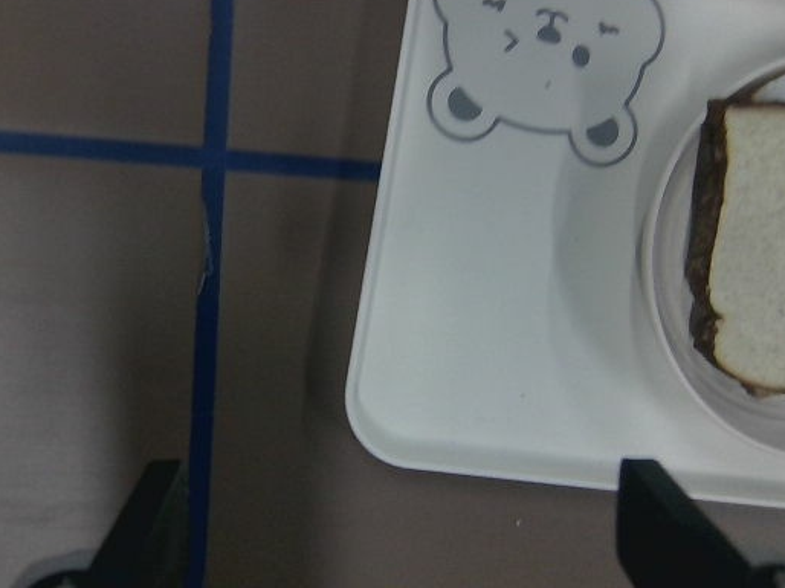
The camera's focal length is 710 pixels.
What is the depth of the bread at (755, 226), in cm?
34.2
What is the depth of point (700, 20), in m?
0.355
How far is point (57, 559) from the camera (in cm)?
33.2
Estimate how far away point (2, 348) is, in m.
0.322
